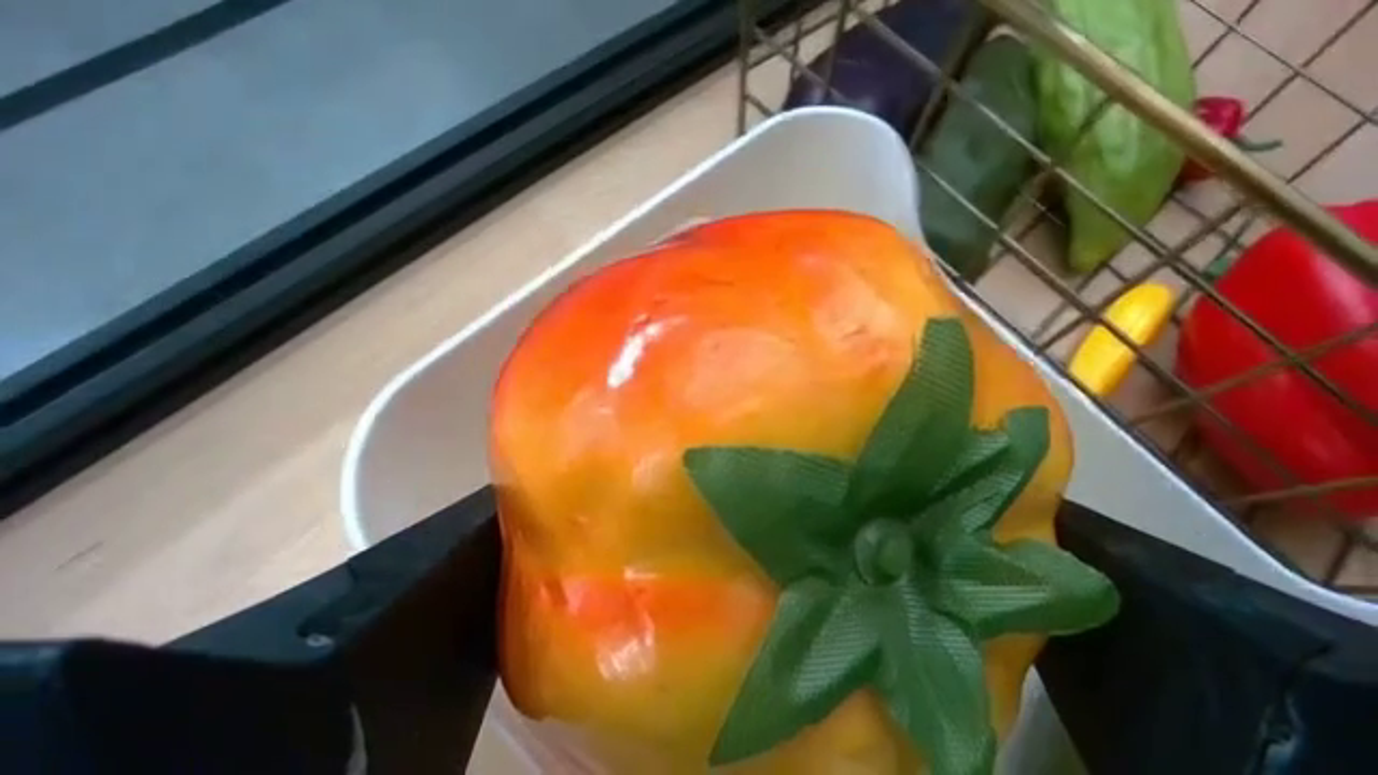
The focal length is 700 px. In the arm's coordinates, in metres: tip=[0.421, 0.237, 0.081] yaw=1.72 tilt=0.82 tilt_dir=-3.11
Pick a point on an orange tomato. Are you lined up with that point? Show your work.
Orange tomato: at (752, 485)
Spot straight below the gripper: (759, 515)
Error right in the picture: about -0.011 m
Error up in the picture: about -0.012 m (measured parallel to the ground, though from here the point appears above the landing spot)
Picture right, in the arm's axes = (cos(yaw), sin(yaw)) = (cos(1.72), sin(1.72)) = (-0.149, 0.989)
Picture up, in the arm's axes = (-sin(yaw), cos(yaw)) = (-0.989, -0.149)
Move = error right * picture right + error up * picture up = -0.011 * (-0.149, 0.989) + (-0.012) * (-0.989, -0.149) = (0.014, -0.009) m
Target = tip + move = (0.421, 0.237) + (0.014, -0.009) = (0.435, 0.228) m
Distance to move = sqrt(0.014^2 + (-0.009)^2) = 0.017 m
Lined up (within 0.02 m)? 0.017 < 0.02, so yes
